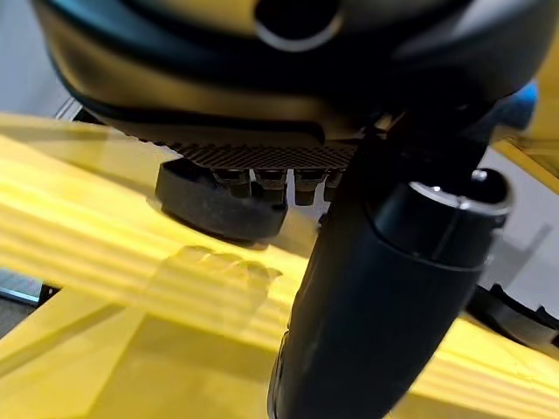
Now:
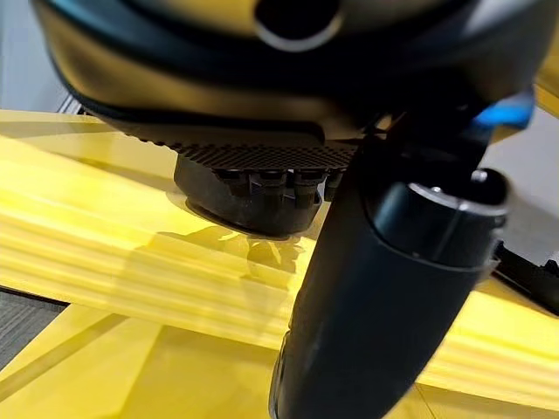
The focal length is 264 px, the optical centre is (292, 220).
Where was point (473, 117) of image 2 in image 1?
on the gripper
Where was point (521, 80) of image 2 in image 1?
on the gripper
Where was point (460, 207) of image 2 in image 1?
on the gripper
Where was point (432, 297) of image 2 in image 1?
on the gripper
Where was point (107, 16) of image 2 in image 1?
on the gripper
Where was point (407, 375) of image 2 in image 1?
on the gripper
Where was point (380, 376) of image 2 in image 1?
on the gripper
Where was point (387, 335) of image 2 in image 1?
on the gripper
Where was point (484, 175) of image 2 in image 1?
on the gripper
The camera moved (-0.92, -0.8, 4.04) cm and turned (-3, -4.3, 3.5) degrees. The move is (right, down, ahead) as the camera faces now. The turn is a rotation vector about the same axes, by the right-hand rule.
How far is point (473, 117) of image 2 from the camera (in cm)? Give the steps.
In image 1: it moves with the camera, so can't triangulate
Estimated depth ≈ 5.5 cm
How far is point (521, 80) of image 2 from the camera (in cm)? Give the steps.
In image 1: it moves with the camera, so can't triangulate
Estimated depth ≈ 5.1 cm
